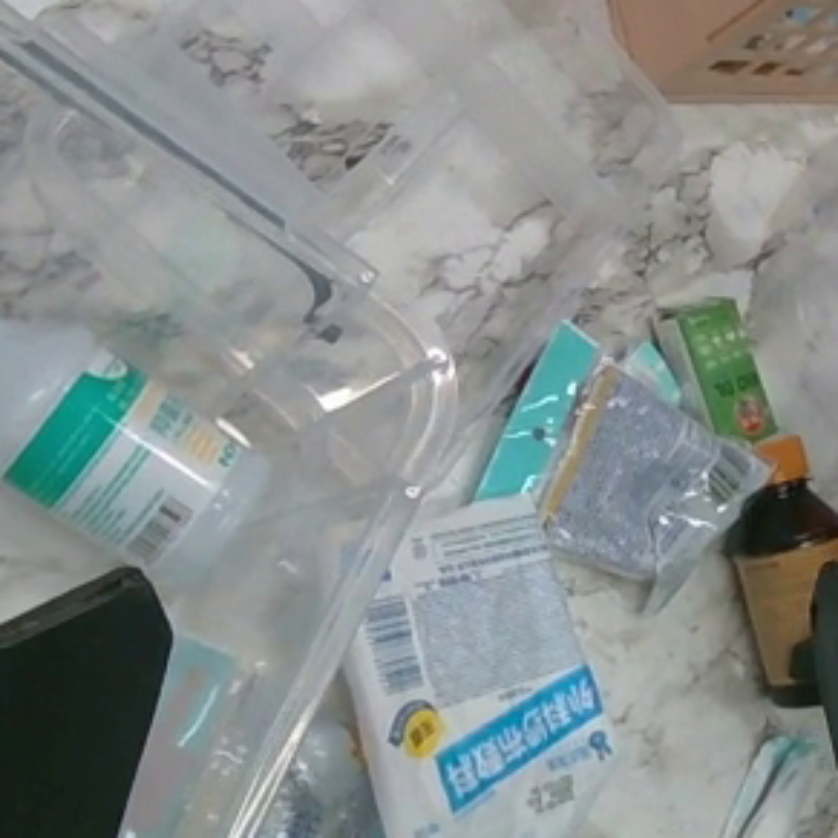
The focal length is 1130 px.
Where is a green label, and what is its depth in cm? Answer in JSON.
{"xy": [70, 436], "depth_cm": 27.6}
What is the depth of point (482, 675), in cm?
34.6
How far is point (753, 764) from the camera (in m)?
0.430
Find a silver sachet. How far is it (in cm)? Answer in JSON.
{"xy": [634, 479], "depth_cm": 40.1}
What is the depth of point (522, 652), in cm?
35.8
